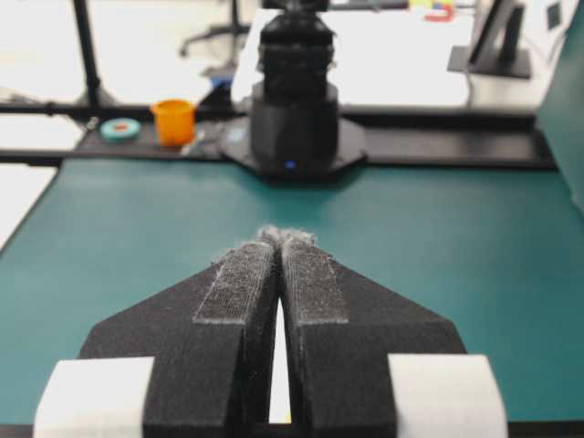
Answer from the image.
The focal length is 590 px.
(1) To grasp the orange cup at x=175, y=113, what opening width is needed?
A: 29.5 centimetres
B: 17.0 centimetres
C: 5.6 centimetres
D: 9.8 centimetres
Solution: C
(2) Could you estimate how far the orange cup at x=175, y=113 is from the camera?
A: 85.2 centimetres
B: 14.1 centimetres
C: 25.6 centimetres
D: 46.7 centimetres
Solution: A
